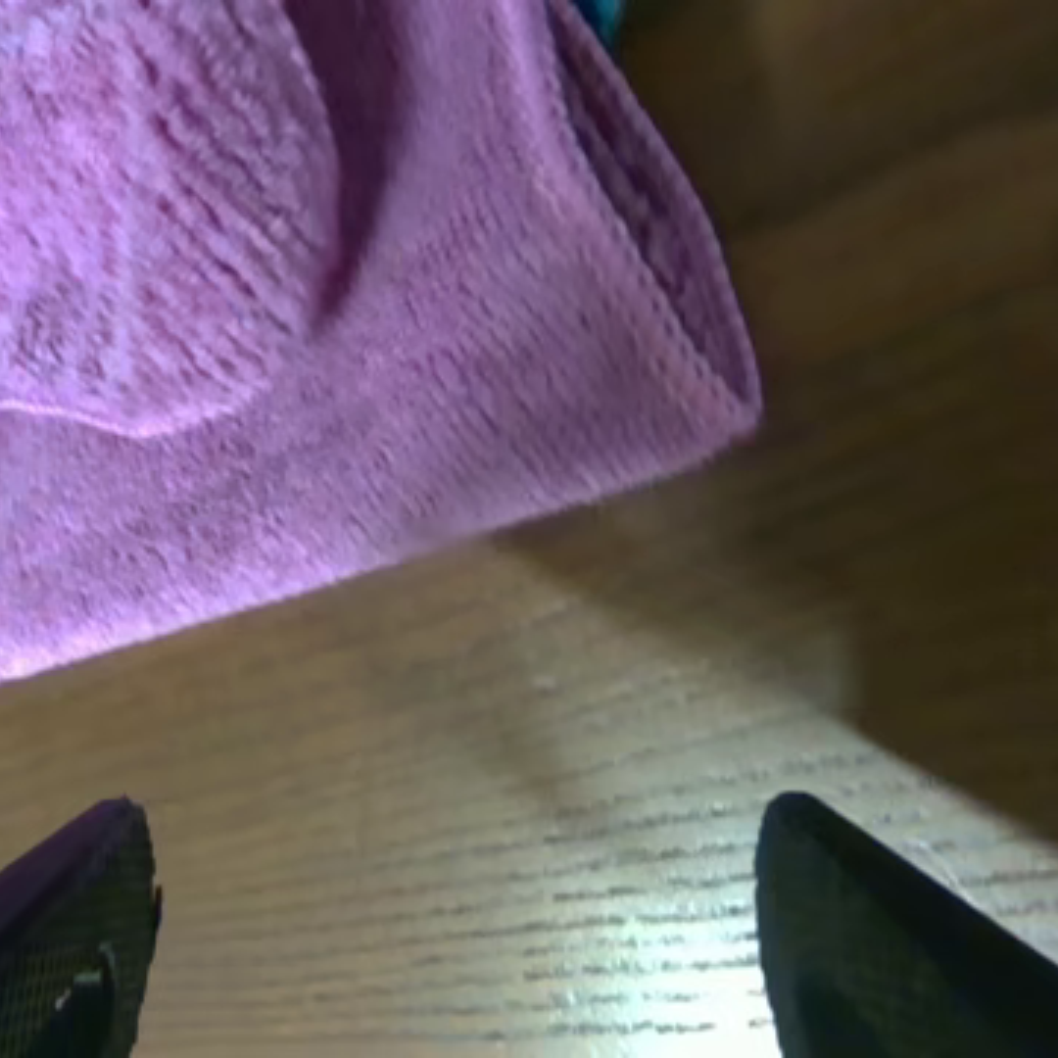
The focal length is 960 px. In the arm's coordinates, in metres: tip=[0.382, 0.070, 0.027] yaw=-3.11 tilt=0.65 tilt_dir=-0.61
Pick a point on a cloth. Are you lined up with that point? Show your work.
Cloth: at (224, 304)
Where the gripper would land, going straight down: (588, 773)
Error right in the picture ~ -0.047 m
Error up in the picture ~ 0.064 m
Picture right, in the arm's axes = (cos(yaw), sin(yaw)) = (cos(-3.11), sin(-3.11)) = (-1.000, -0.032)
Picture up, in the arm's axes = (-sin(yaw), cos(yaw)) = (0.032, -1.000)
Move = error right * picture right + error up * picture up = -0.047 * (-1.000, -0.032) + 0.064 * (0.032, -1.000) = (0.049, -0.062) m
New position = tip + move = (0.382, 0.070) + (0.049, -0.062) = (0.431, 0.008) m
Length of the move = sqrt(0.049**2 + (-0.062)**2) = 0.079 m
Lined up (within 0.02 m)? 0.079 >= 0.02, so no
